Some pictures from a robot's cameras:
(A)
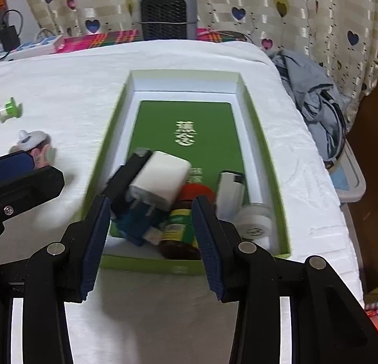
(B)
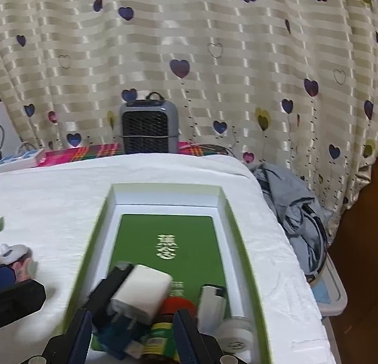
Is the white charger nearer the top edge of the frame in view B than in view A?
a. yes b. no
b. no
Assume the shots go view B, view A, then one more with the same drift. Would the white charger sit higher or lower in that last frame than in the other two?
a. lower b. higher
b. higher
